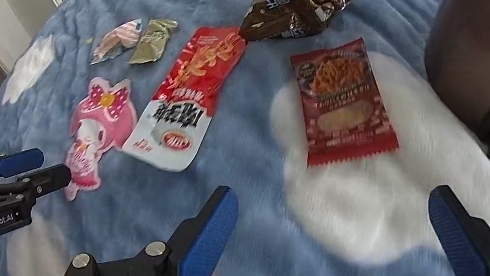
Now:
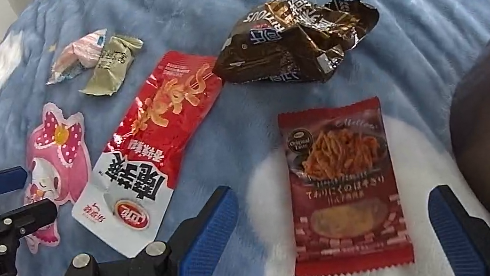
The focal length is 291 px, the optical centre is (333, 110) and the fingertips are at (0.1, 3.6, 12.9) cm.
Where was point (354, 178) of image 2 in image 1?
[347, 89]
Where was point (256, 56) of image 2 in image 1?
[271, 17]
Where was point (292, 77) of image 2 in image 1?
[298, 32]
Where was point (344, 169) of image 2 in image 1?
[340, 85]
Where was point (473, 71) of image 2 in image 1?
[436, 18]
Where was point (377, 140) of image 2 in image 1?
[362, 63]
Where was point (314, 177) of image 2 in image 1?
[318, 93]
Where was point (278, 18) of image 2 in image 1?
out of view
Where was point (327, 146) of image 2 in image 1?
[326, 71]
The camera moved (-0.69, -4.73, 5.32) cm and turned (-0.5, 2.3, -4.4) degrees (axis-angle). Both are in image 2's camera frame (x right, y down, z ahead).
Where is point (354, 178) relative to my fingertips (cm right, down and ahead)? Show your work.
In image 1: (347, 89)
Lens distortion: small
Corrected for the turn = (347, 89) rotated by (0.5, -2.3, 4.4) degrees = (337, 87)
Shift in y = 87 - 178 = -91 px
Pixels from centre = 87 - 110 = -23 px
Depth = (focal length × move down - pixels from centre × move ahead) / shift = (291 × (-4.73) - (-23) × 5.32) / (-91) = (-1376.43 - (-122.36)) / (-91) = -1254.07 / (-91) = 13.8 cm
Right of the camera = (x - centre x) × depth / focal length = (354 - 333) × 13.8 / 291 = 1.0 cm
Down from the camera = (y - centre y) × depth / focal length = (178 - 110) × 13.8 / 291 = 3.2 cm
Offset = (right, down, depth) - fingertips = (1.0, 3.2, 13.8) - (0.1, 3.6, 12.9) = (0.9, -0.4, 0.9) cm
Is that point where the fingertips would close? maybe
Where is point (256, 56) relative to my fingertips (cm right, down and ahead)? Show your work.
In image 1: (271, 17)
Lens distortion: too large to triangulate
Estimated depth ≈ 15.9 cm
Right of the camera ≈ -4.3 cm
Down from the camera ≈ -3.1 cm
Offset = (right, down, depth) - fingertips = (-4.3, -3.1, 15.9) - (0.1, 3.6, 12.9) = (-4.4, -6.7, 3.0) cm
Is that point where the fingertips would close? no
